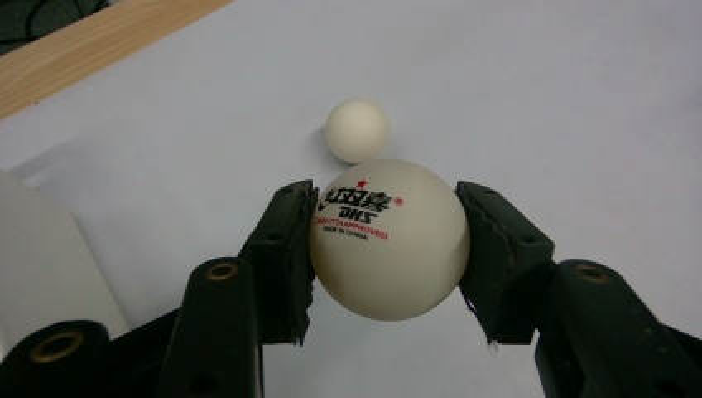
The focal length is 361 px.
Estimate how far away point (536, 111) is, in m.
0.257
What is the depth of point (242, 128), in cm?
25.2
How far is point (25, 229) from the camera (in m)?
0.159
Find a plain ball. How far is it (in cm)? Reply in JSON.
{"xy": [356, 130], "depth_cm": 21.1}
